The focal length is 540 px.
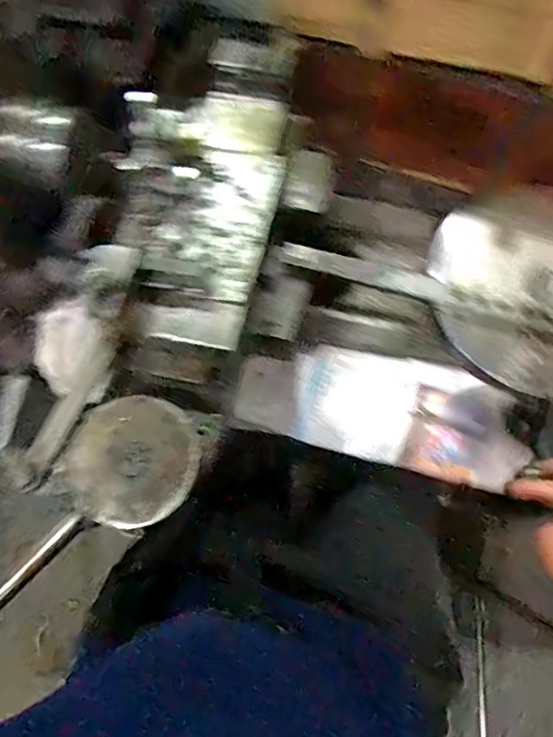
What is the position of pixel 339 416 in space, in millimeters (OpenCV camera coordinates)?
(67, 52, 579)

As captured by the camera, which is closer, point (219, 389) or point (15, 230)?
point (219, 389)

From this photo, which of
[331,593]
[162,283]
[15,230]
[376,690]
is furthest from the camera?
[331,593]

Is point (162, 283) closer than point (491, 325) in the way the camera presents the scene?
Yes

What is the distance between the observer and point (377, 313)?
49.1 cm

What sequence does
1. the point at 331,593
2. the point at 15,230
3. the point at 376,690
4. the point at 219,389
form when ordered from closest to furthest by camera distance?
the point at 219,389 → the point at 15,230 → the point at 376,690 → the point at 331,593

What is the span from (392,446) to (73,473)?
32.3 centimetres

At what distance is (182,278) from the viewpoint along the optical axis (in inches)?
16.18

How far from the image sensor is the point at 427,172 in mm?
607

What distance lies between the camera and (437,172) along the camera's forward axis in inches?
23.81

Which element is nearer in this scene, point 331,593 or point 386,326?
point 386,326

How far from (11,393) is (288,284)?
41.7 centimetres

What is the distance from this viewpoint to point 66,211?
1.820ft

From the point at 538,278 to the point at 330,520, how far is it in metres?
0.383

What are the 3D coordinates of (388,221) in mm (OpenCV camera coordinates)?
(117, -153, 563)

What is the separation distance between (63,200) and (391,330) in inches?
13.78

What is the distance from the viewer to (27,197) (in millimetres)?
509

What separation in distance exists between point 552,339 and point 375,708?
436 mm

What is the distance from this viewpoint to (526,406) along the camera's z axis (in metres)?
0.574

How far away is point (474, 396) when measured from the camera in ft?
1.868

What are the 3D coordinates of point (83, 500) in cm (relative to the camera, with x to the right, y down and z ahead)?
(-14.9, 10.2, 41.7)

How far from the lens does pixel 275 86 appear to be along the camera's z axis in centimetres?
53.8

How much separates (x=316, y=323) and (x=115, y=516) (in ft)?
0.763
